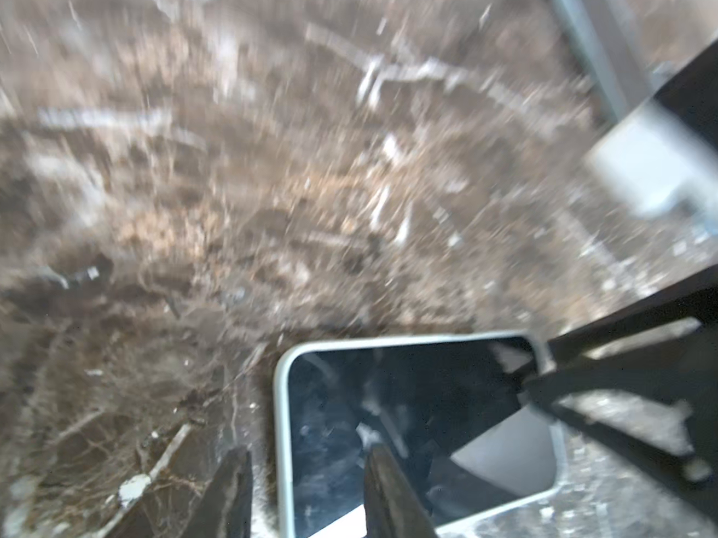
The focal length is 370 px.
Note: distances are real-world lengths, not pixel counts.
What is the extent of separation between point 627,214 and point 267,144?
28.6 cm

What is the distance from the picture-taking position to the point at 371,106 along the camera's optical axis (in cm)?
20.5

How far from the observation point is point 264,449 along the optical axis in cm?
14.0

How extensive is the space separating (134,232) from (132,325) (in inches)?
1.30

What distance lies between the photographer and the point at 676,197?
0.130 m

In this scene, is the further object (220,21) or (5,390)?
(220,21)

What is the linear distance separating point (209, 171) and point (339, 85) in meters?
0.089

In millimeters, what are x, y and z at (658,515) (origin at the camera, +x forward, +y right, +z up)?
(252, 175, -137)

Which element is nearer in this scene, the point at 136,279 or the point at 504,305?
the point at 136,279

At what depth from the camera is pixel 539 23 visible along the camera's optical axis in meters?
0.316

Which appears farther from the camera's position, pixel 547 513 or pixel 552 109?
pixel 552 109

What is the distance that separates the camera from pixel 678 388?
0.455 ft

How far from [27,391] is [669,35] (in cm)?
61.2

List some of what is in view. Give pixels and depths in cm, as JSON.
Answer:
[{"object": "pale grey case", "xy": [282, 443], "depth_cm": 13.6}]

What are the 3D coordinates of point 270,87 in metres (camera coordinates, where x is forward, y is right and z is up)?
(0.174, -0.044, 0.083)

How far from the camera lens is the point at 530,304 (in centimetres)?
23.4

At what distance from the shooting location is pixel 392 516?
0.073 meters

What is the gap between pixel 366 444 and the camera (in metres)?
0.152
